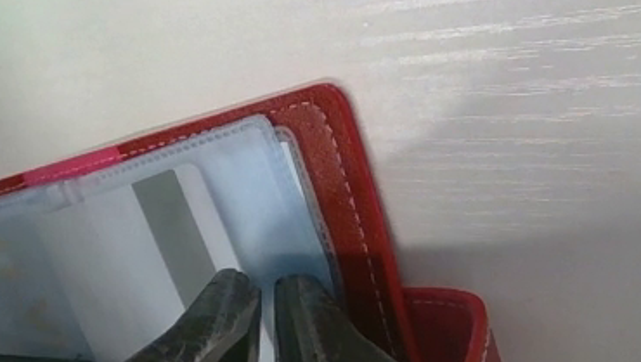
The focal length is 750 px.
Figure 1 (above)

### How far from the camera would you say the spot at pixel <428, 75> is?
129 mm

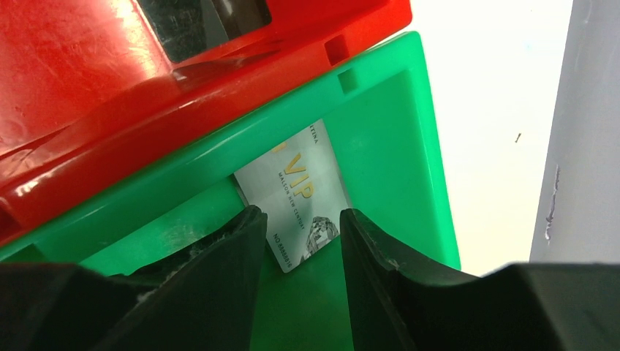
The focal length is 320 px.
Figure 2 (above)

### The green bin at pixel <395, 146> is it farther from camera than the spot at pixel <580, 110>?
no

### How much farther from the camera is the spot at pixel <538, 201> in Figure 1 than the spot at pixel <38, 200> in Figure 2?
64 mm

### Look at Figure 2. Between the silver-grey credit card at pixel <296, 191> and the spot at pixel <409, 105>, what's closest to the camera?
the spot at pixel <409, 105>

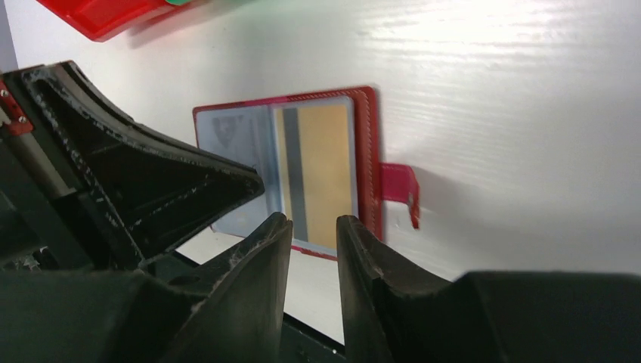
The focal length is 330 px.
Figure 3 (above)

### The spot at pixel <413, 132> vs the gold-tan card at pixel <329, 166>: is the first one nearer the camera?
yes

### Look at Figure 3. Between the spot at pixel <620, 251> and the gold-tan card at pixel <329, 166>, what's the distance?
137 mm

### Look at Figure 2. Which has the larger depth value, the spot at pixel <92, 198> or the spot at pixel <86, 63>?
the spot at pixel <86, 63>

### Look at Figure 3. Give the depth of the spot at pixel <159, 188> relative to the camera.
171 mm

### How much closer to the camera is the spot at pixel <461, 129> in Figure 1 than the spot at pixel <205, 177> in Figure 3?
56 mm

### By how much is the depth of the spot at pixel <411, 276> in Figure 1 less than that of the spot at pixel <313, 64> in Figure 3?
49 mm

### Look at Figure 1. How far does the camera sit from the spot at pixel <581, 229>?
124 mm

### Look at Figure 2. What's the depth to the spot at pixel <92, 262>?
138 mm

